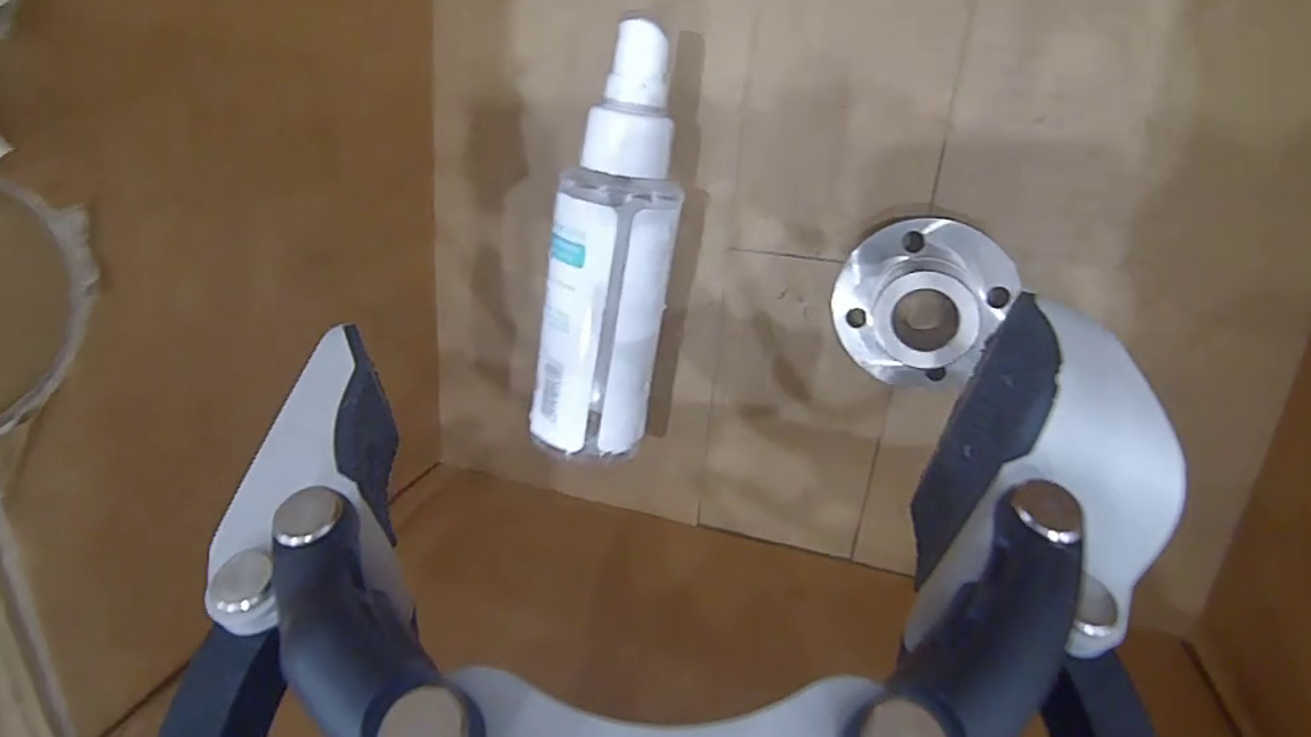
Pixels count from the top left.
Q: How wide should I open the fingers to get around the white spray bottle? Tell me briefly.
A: Looks like 35mm.
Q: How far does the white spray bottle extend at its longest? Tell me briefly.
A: Somewhere around 131mm.
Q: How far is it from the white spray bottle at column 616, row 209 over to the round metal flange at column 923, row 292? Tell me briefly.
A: Around 97mm.
